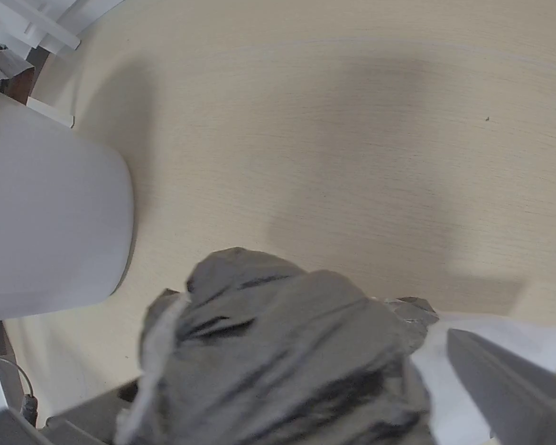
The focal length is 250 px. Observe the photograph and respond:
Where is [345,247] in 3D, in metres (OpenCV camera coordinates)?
(0.041, 0.016, 0.147)

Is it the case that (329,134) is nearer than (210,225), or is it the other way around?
(329,134)

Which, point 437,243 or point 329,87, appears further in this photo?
point 329,87

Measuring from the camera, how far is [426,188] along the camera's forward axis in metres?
0.128

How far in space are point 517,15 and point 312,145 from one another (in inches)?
8.44

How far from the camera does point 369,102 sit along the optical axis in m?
0.148

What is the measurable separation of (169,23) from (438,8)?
1.107 feet

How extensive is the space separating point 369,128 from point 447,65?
78mm

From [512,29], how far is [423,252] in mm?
197

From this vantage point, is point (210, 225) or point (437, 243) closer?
point (437, 243)

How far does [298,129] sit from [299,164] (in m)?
0.027

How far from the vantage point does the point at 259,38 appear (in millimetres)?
199

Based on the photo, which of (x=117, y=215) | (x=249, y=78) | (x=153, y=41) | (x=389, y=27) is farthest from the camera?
(x=153, y=41)

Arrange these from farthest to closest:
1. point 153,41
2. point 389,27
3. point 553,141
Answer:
point 153,41
point 389,27
point 553,141

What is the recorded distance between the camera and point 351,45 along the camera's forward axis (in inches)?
6.25

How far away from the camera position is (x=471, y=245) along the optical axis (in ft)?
0.373

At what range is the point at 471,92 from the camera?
11.8 cm

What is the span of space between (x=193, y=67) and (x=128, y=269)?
215 mm

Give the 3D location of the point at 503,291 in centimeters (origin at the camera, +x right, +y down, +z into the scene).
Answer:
(12.8, 4.3, 10.2)

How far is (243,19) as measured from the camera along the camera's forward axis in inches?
8.42

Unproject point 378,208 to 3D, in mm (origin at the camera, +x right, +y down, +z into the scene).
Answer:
(60, -8, 140)

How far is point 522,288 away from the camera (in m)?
0.097

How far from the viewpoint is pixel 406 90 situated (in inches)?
5.43
